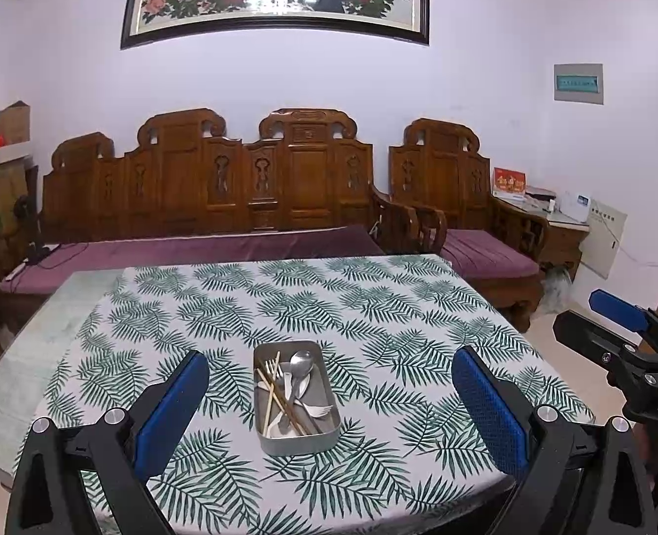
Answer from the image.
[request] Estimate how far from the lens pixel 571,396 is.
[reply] 44.2 centimeters
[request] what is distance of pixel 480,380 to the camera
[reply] 9.2 centimeters
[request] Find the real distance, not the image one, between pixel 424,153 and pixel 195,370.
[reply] 178.2 centimeters
